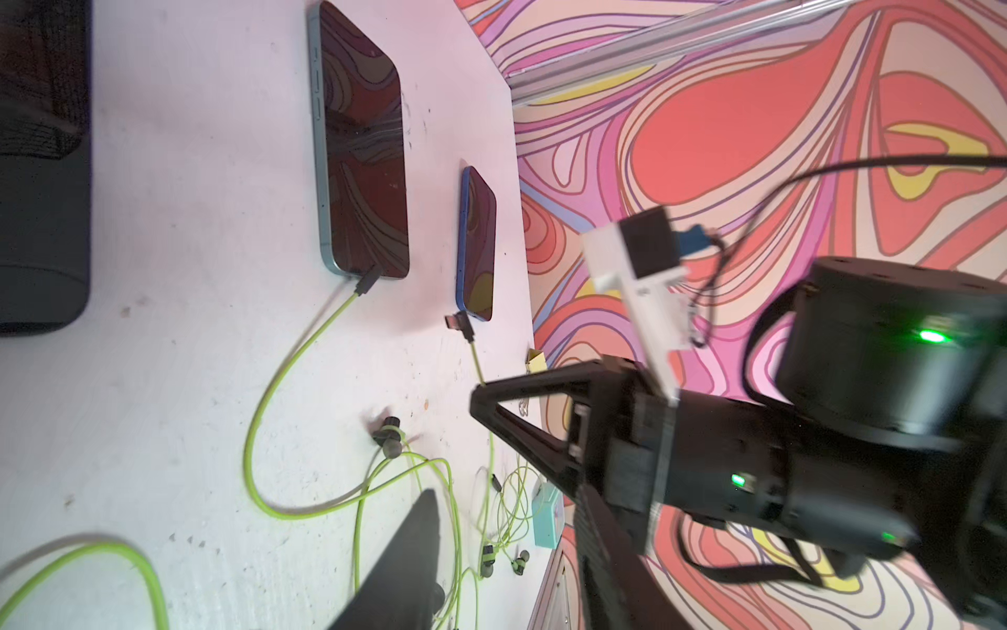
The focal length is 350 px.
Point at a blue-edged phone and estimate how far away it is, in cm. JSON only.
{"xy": [480, 245], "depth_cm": 37.9}
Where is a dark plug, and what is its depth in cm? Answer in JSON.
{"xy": [369, 279], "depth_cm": 21.0}
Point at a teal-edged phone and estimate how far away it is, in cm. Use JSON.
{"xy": [362, 142], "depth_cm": 22.0}
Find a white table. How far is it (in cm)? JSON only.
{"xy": [180, 328], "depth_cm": 13.2}
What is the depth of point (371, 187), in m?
0.225
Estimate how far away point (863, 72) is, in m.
0.459
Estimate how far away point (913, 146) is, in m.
0.445
